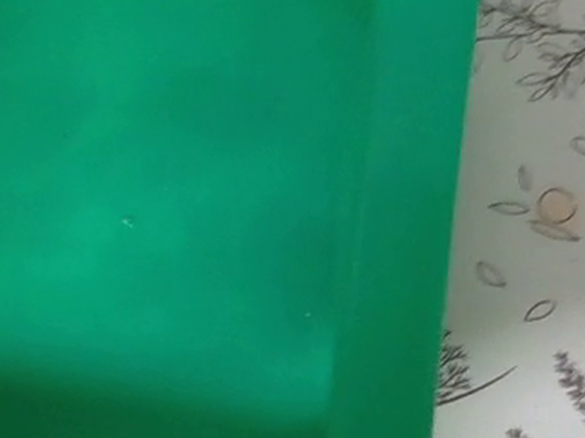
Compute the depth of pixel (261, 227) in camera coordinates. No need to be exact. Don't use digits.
fifteen centimetres
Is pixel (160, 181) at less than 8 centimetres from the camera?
no
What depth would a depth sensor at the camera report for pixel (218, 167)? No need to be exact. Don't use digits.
fifteen centimetres
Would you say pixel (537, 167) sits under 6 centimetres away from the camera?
no
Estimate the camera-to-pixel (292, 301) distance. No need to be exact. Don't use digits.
fifteen centimetres
